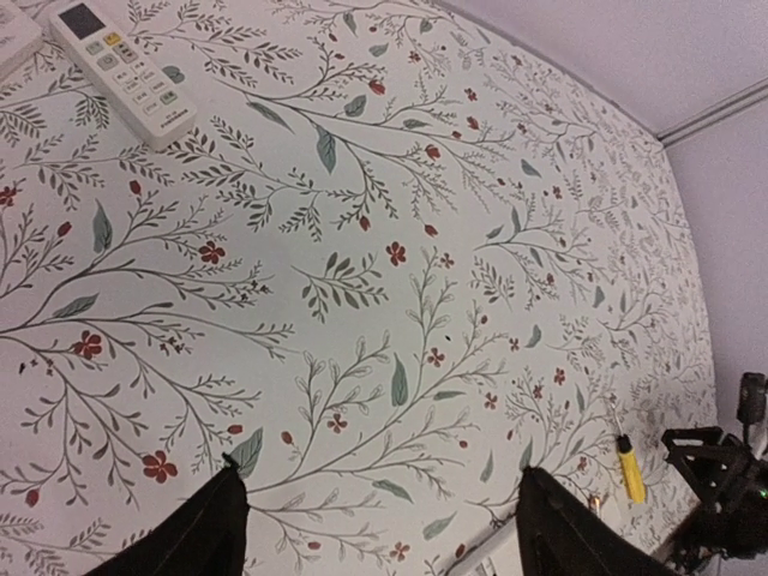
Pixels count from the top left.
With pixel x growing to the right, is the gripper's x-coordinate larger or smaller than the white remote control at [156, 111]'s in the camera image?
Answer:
larger
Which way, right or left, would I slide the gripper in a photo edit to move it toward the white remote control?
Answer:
left
